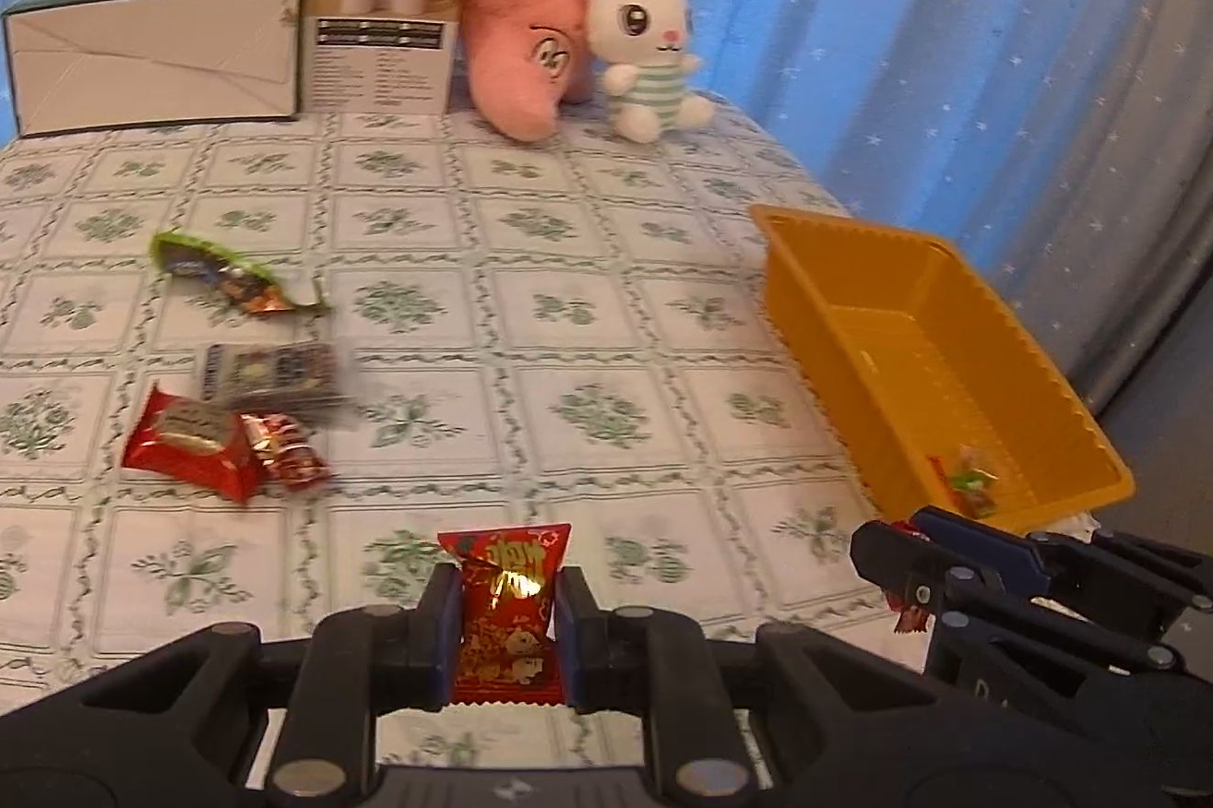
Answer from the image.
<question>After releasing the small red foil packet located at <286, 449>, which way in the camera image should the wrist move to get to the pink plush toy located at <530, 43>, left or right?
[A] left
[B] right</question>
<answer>[B] right</answer>
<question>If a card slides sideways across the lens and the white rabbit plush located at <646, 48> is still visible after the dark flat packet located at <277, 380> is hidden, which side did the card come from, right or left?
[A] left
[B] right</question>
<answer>[A] left</answer>
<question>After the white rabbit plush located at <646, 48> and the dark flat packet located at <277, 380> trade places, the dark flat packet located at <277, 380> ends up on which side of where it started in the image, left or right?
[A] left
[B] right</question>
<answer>[B] right</answer>
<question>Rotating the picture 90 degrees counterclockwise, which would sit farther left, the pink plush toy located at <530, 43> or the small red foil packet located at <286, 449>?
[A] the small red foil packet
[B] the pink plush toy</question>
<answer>[B] the pink plush toy</answer>
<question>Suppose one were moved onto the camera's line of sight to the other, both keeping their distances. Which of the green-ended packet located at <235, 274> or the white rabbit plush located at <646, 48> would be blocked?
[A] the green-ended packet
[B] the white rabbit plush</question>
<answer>[B] the white rabbit plush</answer>
